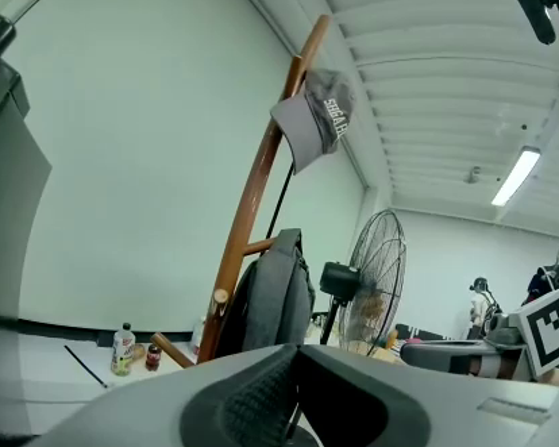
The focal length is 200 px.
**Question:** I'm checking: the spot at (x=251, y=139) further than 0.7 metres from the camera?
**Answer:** yes

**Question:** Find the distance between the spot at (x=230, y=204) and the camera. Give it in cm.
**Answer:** 119.5 centimetres

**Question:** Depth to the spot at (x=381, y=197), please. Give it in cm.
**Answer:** 301.0 centimetres

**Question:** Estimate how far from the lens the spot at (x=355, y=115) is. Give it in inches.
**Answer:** 77.1 inches

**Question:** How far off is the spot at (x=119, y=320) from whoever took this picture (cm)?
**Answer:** 76.6 centimetres

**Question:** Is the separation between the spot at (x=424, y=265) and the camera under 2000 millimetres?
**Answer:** no

